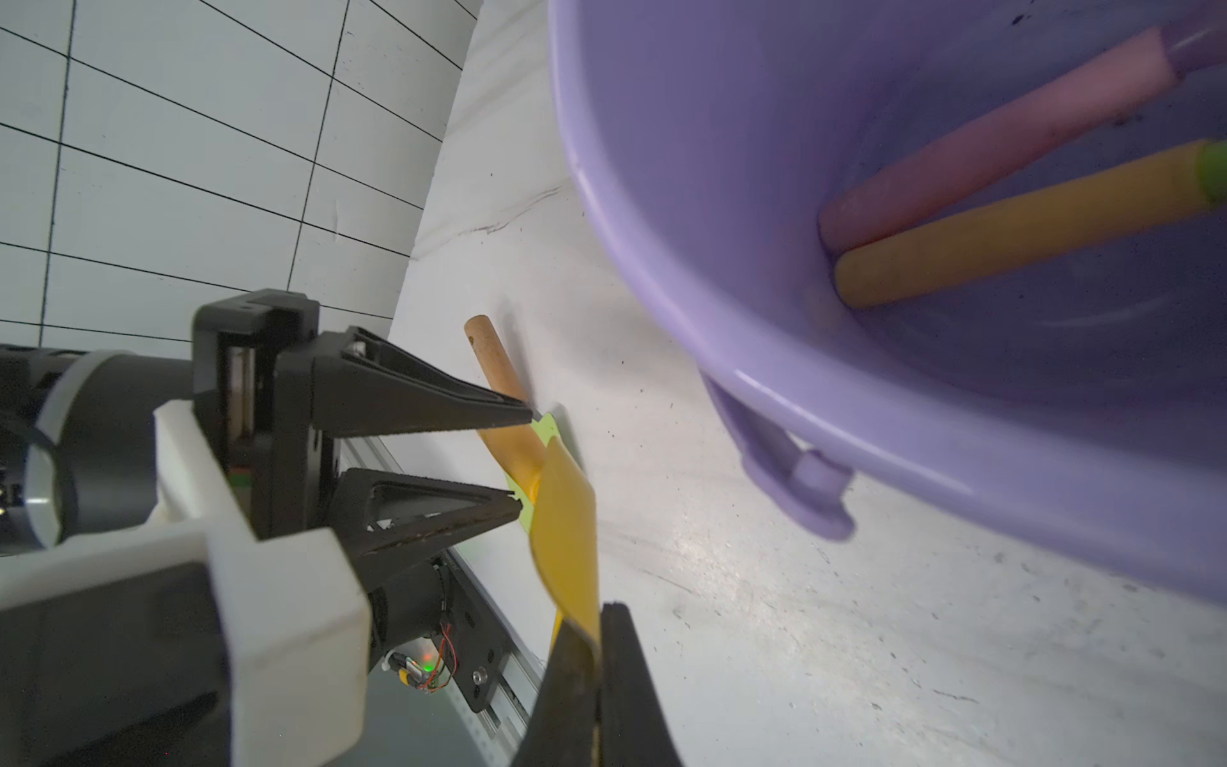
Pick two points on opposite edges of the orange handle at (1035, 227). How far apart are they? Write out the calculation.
Real size ≈ 2.0 cm
Opposite edges: (1025, 194), (1045, 258)
Size in the image = √((1045 - 1025)² + (258 - 194)²) = 67 px
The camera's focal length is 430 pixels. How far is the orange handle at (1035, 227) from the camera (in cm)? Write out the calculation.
Distance = focal length × real size / size in the image = 430 × 2.0 / 67 = 12.8 cm
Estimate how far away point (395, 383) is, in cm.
13.9
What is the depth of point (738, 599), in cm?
23.5
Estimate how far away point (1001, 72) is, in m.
0.18
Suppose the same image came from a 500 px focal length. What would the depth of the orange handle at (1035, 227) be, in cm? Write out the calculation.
Distance = focal length × real size / size in the image = 500 × 2.0 / 67 = 14.9 cm
